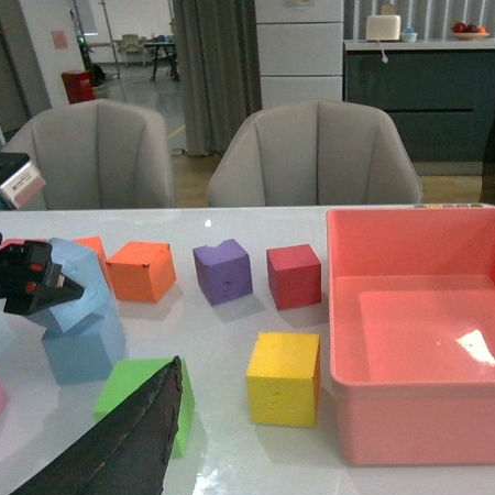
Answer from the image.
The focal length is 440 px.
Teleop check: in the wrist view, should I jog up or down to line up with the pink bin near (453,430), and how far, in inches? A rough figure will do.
8 inches down
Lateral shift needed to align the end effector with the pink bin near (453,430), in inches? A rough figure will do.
4 inches right
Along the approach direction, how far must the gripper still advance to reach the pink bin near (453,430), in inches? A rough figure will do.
about 6 inches
